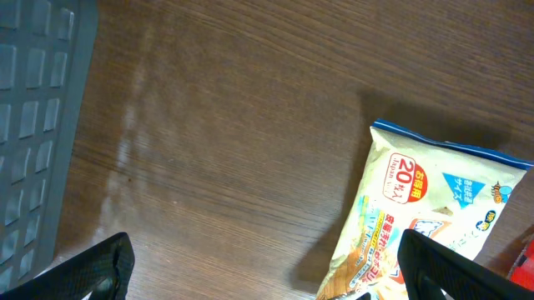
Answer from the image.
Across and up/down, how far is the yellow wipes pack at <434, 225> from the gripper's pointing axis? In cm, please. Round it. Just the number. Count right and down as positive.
(+14, +8)
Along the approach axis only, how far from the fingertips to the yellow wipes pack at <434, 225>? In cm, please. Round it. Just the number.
10
